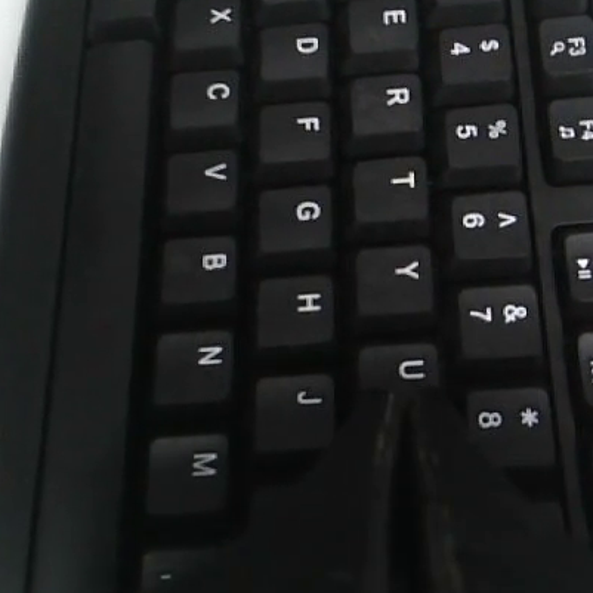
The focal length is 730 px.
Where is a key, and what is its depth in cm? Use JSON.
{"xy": [386, 105], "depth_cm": 14.8}
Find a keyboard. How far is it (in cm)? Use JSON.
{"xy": [303, 181], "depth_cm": 14.7}
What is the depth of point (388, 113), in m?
0.15
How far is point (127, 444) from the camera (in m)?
0.13
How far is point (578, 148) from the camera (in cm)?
14.1
